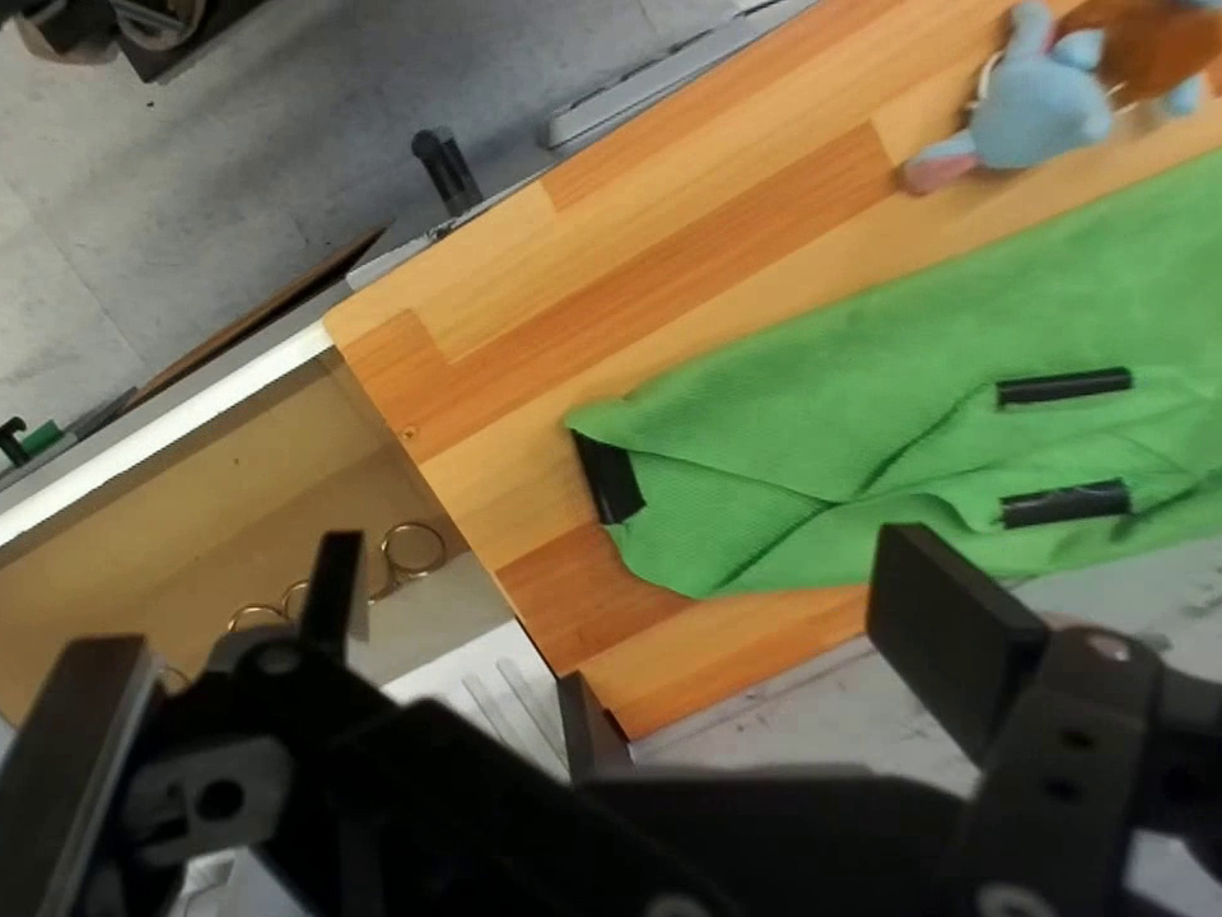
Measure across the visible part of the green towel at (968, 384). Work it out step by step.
True size ≈ 14.8 cm
Edge pixels: (924, 272), (1043, 571)
Apparent size = sqrt((1043 - 924)^2 + (571 - 272)^2) = 322 px
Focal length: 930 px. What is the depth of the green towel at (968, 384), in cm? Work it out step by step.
Depth = focal length * true size / apparent size = 930 * 14.8 / 322 = 42.7 cm
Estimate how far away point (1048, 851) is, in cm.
7.5
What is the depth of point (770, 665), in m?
0.469
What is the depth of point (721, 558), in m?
0.435
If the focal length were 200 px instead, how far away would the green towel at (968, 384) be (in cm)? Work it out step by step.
Depth = focal length * true size / apparent size = 200 * 14.8 / 322 = 9.2 cm
